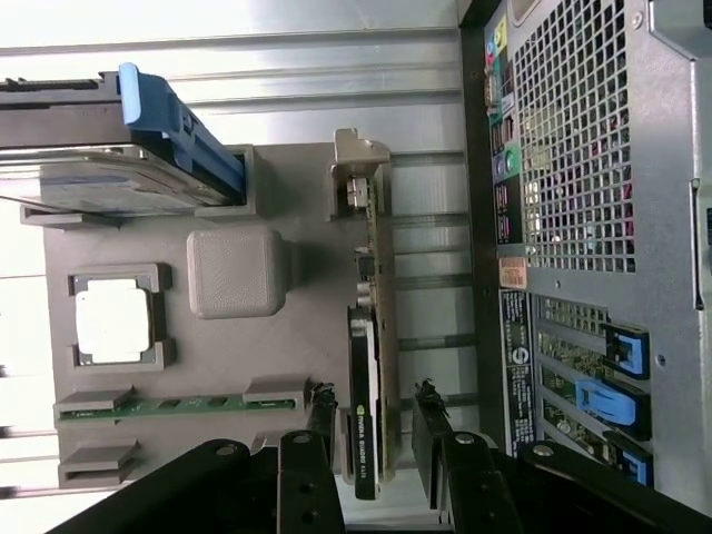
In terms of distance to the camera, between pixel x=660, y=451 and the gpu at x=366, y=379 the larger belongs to the gpu at x=366, y=379.
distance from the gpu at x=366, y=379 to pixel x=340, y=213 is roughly 9.4 cm
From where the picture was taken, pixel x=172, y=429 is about 27.5 cm away.
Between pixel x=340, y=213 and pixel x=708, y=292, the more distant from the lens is pixel x=340, y=213.
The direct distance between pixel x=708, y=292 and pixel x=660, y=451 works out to 5.5 cm.
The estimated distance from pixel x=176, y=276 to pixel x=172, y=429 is 9.7 cm.
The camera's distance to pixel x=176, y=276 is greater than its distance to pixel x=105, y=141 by 15.0 cm.
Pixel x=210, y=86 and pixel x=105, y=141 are 17.6 cm apart.
